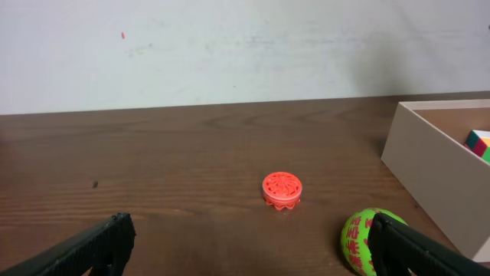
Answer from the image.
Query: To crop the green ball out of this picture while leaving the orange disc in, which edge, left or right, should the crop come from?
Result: right
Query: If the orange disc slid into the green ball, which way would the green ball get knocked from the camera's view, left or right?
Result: right
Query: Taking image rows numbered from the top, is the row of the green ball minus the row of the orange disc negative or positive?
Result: positive
